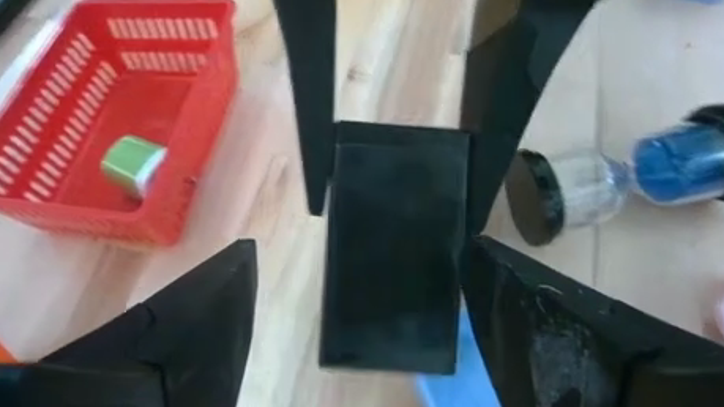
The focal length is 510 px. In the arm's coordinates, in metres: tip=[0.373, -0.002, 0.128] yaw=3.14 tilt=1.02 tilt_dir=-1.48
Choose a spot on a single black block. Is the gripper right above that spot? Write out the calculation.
Single black block: pixel (391, 237)
Going straight down, the gripper lands at: (371, 294)
Gap right in the picture ≈ 0.006 m
Gap up in the picture ≈ 0.011 m
Picture right, in the arm's axes = (cos(yaw), sin(yaw)) = (cos(3.14), sin(3.14)) = (-1.000, 0.002)
Picture up, in the arm's axes = (-sin(yaw), cos(yaw)) = (-0.002, -1.000)
Move = gap right × picture right + gap up × picture up = 0.006 × (-1.000, 0.002) + 0.011 × (-0.002, -1.000) = (-0.006, -0.011) m
New position = tip + move = (0.373, -0.002) + (-0.006, -0.011) = (0.367, -0.013) m
Distance to move = √((-0.006)² + (-0.011)²) = 0.013 m
Lined up (within 0.02 m)? 0.013 < 0.02, so yes
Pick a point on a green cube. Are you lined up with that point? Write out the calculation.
Green cube: pixel (131, 164)
Going straight down, the gripper lands at: (371, 294)
Gap right in the picture ≈ -0.128 m
Gap up in the picture ≈ 0.123 m
Picture right, in the arm's axes = (cos(yaw), sin(yaw)) = (cos(3.14), sin(3.14)) = (-1.000, 0.002)
Picture up, in the arm's axes = (-sin(yaw), cos(yaw)) = (-0.002, -1.000)
Move = gap right × picture right + gap up × picture up = -0.128 × (-1.000, 0.002) + 0.123 × (-0.002, -1.000) = (0.128, -0.123) m
New position = tip + move = (0.373, -0.002) + (0.128, -0.123) = (0.501, -0.125) m
Distance to move = √(0.128² + (-0.123)²) = 0.178 m
Lined up (within 0.02 m)? 0.178 ≥ 0.02, so no
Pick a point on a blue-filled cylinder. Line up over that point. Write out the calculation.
Blue-filled cylinder: pixel (647, 174)
Going straight down, the gripper lands at: (371, 294)
Gap right in the picture ≈ 0.127 m
Gap up in the picture ≈ 0.091 m
Picture right, in the arm's axes = (cos(yaw), sin(yaw)) = (cos(3.14), sin(3.14)) = (-1.000, 0.002)
Picture up, in the arm's axes = (-sin(yaw), cos(yaw)) = (-0.002, -1.000)
Move = gap right × picture right + gap up × picture up = 0.127 × (-1.000, 0.002) + 0.091 × (-0.002, -1.000) = (-0.127, -0.091) m
New position = tip + move = (0.373, -0.002) + (-0.127, -0.091) = (0.246, -0.093) m
Distance to move = √((-0.127)² + (-0.091)²) = 0.156 m
Already lined up (within 0.02 m)? 0.156 ≥ 0.02, so no
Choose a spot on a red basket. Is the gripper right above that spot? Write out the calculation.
Red basket: pixel (101, 122)
Going straight down, the gripper lands at: (371, 294)
Gap right in the picture ≈ -0.176 m
Gap up in the picture ≈ 0.185 m
Picture right, in the arm's axes = (cos(yaw), sin(yaw)) = (cos(3.14), sin(3.14)) = (-1.000, 0.002)
Picture up, in the arm's axes = (-sin(yaw), cos(yaw)) = (-0.002, -1.000)
Move = gap right × picture right + gap up × picture up = -0.176 × (-1.000, 0.002) + 0.185 × (-0.002, -1.000) = (0.176, -0.185) m
New position = tip + move = (0.373, -0.002) + (0.176, -0.185) = (0.549, -0.187) m
Distance to move = √(0.176² + (-0.185)²) = 0.255 m
Lined up (within 0.02 m)? 0.255 ≥ 0.02, so no
